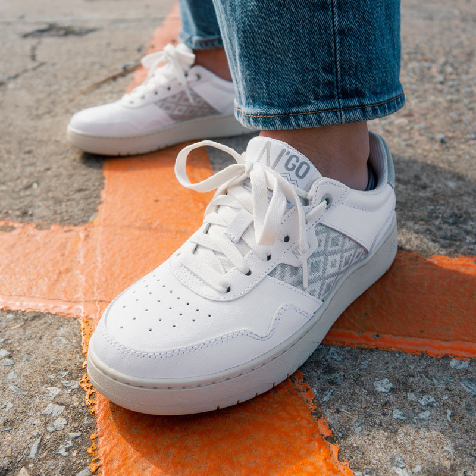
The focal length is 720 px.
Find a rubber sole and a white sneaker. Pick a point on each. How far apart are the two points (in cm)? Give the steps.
Rubber sole: pixel (254, 369), depth ≈ 51.7 cm
White sneaker: pixel (247, 283), depth ≈ 53.0 cm
Difference across the image ≈ 6.1 cm
Depth difference = 53.0 - 51.7 = 1.3 cm
Total distance = sqrt(difference across the image^2 + depth difference^2) = sqrt(6.1^2 + 1.3^2) = 6.2 cm
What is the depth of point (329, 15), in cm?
50.3
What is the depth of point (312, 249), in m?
0.545
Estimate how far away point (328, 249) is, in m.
0.557
